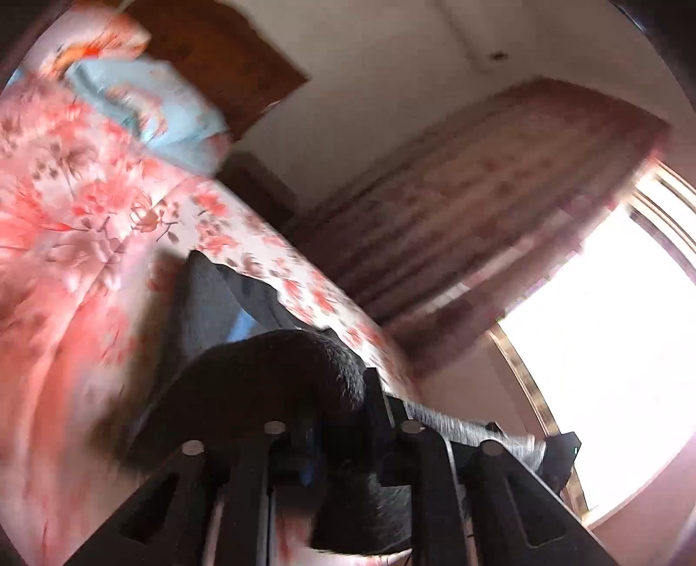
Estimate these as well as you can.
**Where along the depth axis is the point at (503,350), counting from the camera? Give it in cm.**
about 78.8cm

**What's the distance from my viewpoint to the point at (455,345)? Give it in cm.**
about 84.6cm

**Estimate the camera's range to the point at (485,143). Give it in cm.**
about 112.6cm

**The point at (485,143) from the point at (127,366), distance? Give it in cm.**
about 165.1cm

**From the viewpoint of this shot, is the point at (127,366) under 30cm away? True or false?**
true

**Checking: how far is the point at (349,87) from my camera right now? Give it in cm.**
about 135.4cm

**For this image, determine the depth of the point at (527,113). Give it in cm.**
about 103.7cm

